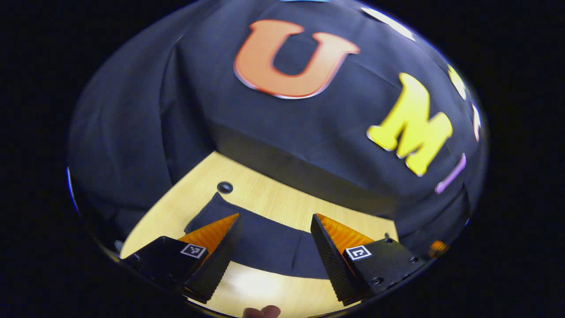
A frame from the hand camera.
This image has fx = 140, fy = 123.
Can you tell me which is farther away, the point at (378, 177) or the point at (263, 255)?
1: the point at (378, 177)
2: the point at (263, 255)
1

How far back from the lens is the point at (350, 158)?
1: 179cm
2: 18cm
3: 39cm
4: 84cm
3

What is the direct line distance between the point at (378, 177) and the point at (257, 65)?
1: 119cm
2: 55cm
2

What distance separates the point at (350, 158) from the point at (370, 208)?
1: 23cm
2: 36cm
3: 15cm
2

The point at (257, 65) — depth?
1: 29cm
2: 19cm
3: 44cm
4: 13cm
1

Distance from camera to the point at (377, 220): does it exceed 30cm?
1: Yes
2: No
1

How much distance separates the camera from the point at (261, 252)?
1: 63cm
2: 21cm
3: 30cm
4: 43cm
3

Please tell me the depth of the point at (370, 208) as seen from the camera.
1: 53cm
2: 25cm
1

